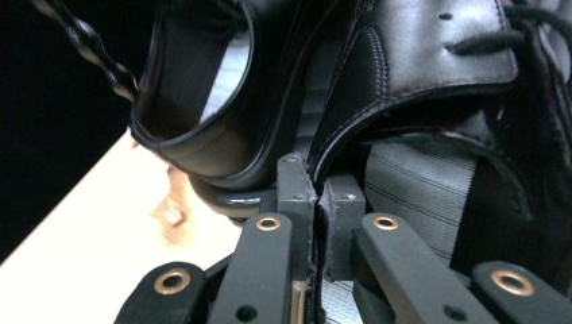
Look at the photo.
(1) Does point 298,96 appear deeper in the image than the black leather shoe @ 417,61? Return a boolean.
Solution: True
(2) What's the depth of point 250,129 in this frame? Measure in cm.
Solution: 18
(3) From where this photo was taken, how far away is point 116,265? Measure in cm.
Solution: 35
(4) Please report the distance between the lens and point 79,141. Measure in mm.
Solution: 535
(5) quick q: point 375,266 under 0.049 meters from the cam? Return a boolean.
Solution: False
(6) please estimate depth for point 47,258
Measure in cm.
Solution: 38
